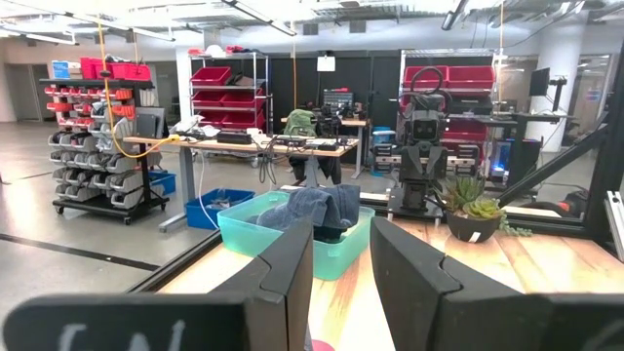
Measured from the camera, the spot at <263, 50> is 5.13 metres away.
The estimated depth of the spot at <370, 211> from the camera is 0.66 metres.
The 3D distance between the spot at <192, 141> and the spot at <459, 67> comes to 3.03 metres.
Relative to the camera, the spot at <571, 100> sits at a depth of 3.97 metres.
